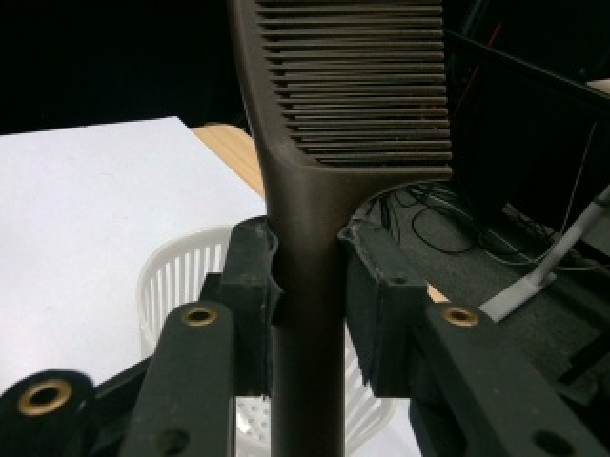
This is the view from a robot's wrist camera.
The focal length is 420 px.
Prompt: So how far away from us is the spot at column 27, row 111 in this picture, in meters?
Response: Roughly 0.644 m from the viewpoint.

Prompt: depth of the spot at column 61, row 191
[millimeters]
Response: Estimated at 375 mm.

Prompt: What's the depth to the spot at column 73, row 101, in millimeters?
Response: The camera is 686 mm from the spot at column 73, row 101.

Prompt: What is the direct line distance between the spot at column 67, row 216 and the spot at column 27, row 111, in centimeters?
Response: My estimate is 42.3 cm.

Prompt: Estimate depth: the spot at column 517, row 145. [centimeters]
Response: About 146.8 cm from the camera.

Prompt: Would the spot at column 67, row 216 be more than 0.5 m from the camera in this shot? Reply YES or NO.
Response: NO

